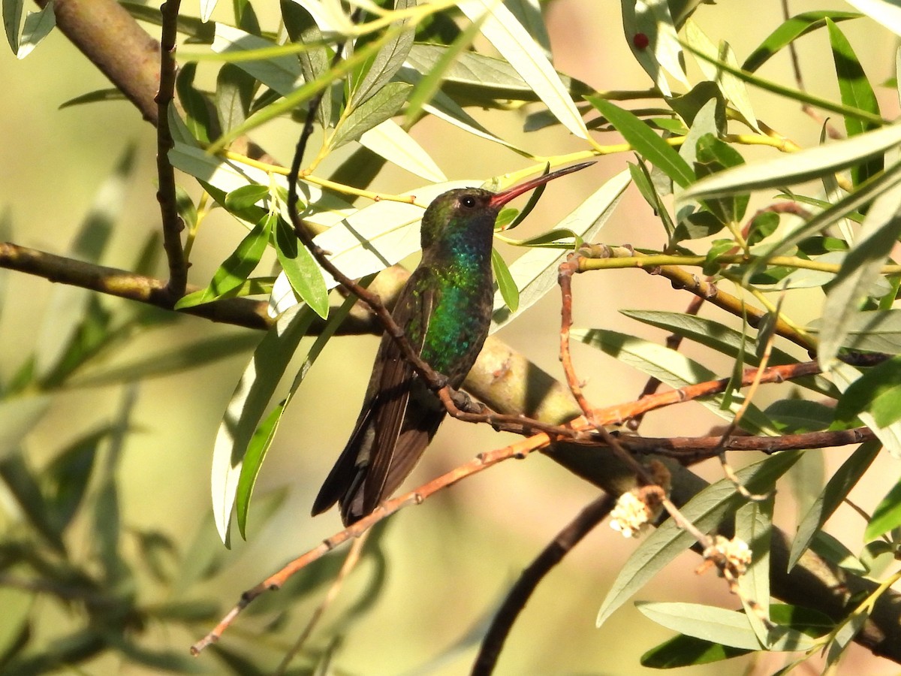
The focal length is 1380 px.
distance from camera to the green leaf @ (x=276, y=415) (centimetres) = 24.0
